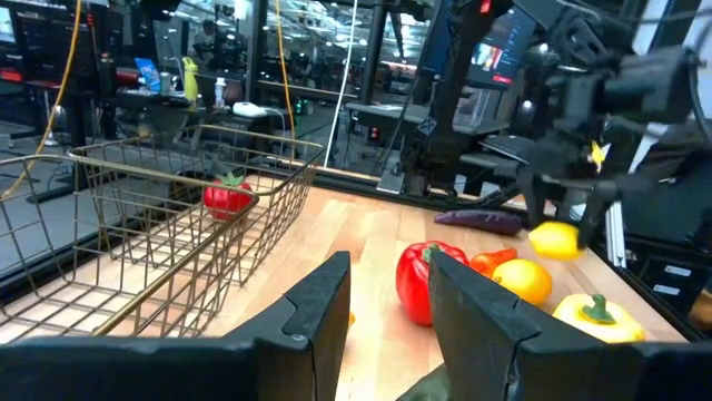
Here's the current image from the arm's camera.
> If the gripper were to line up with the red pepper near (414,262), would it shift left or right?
right
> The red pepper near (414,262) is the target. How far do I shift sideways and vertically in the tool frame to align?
1.8 inches right, then 5.1 inches down
